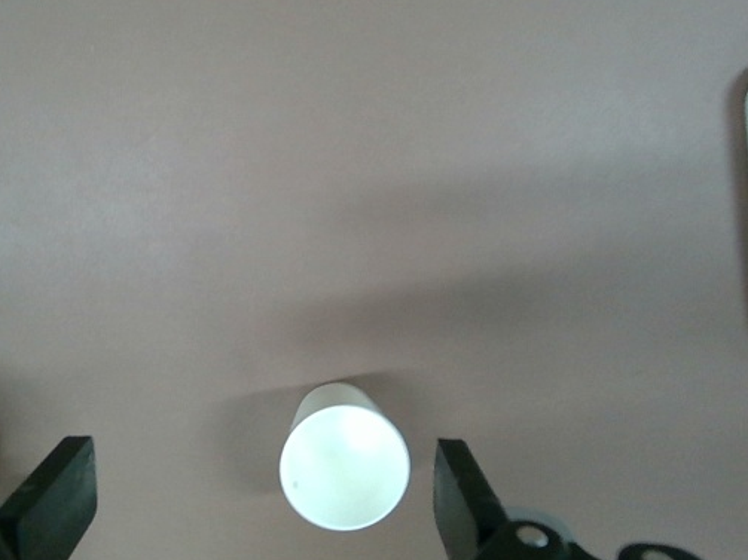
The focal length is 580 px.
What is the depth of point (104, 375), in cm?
41.9
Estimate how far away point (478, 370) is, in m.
0.424
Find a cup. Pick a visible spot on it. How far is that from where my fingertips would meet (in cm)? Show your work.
Where the fingertips would meet: at (264, 469), depth ≈ 16.4 cm
Cup: at (344, 461), depth ≈ 34.2 cm
Forward = object depth - fingertip depth = 34.2 - 16.4 = 17.8 cm
Right of the fingertips ≈ 3.6 cm
Down from the fingertips ≈ 6.3 cm
Distance = √(forward² + right² + down²) = √(17.8² + 3.6² + 6.3²) = 19.2 cm
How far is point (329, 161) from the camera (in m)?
0.410
